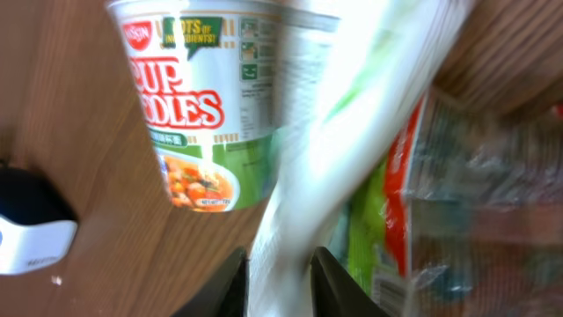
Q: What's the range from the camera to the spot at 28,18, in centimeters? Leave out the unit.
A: 30.3
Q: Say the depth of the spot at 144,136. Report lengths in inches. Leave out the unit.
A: 10.5
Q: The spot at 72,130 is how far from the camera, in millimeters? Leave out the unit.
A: 316
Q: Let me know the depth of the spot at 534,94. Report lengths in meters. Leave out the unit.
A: 0.140
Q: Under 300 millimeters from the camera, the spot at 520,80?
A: yes
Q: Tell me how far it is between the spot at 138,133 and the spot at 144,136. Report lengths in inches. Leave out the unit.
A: 0.3
